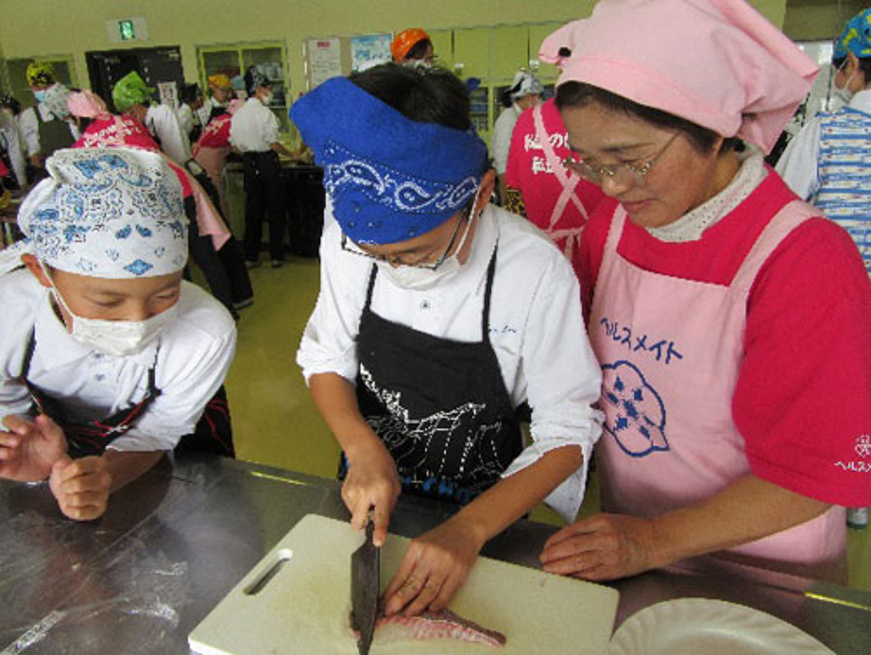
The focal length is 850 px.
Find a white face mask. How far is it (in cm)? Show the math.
Position in the image: (115, 330)
Edge pixels: (74, 326), (159, 333)
Size in the image = √((159 − 74)² + (333 − 326)²) = 85 px
Actual size ≈ 9.5 cm
Depth = focal length × actual size ÷ size in the image = 850 × 9.5 ÷ 85 = 95.0 cm
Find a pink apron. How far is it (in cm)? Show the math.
Position in the image: (687, 394)
Edge pixels: (624, 209), (742, 554)
Size in the image = √((742 − 624)² + (554 − 209)²) = 365 px
Actual size ≈ 37.7 cm
Depth = focal length × actual size ÷ size in the image = 850 × 37.7 ÷ 365 = 87.8 cm
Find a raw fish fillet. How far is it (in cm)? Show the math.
Position in the image: (434, 629)
Edge pixels: (356, 634), (504, 634)
Size in the image = 504 − 356 = 148 px
Actual size ≈ 12.9 cm
Depth = focal length × actual size ÷ size in the image = 850 × 12.9 ÷ 148 = 74.1 cm
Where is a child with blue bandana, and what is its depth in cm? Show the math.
Position in the image: (438, 330)
Edge pixels: (385, 68), (459, 586)
Size in the image = √((459 − 385)² + (586 − 68)²) = 523 px
Actual size ≈ 55.9 cm
Depth = focal length × actual size ÷ size in the image = 850 × 55.9 ÷ 523 = 90.9 cm
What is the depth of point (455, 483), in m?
0.991
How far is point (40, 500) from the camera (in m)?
0.931
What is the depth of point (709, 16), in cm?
72.5
